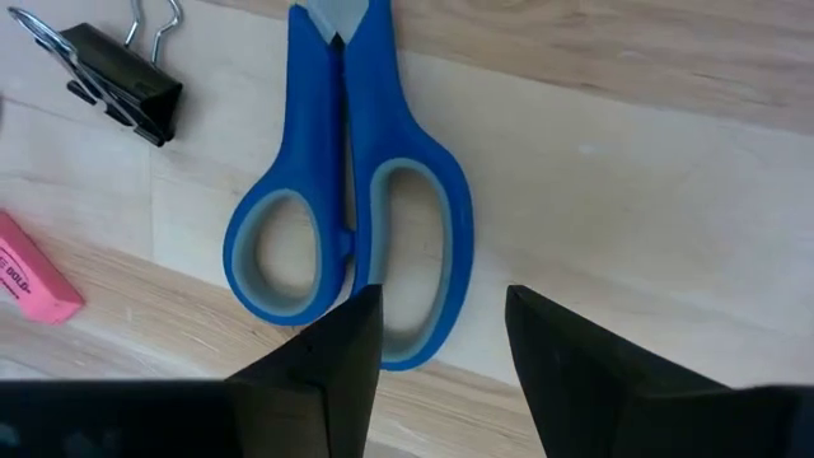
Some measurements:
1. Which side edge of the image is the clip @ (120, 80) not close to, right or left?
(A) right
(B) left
A
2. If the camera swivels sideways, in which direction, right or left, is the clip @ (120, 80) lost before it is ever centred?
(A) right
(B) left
A
